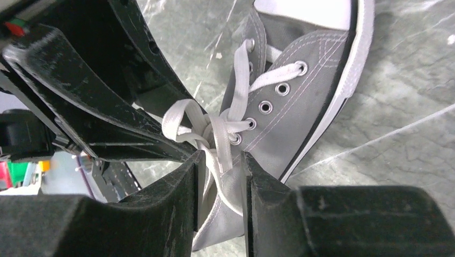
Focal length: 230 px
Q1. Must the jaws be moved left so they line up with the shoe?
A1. No

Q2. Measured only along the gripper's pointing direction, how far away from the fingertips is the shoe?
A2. Around 4.4 cm

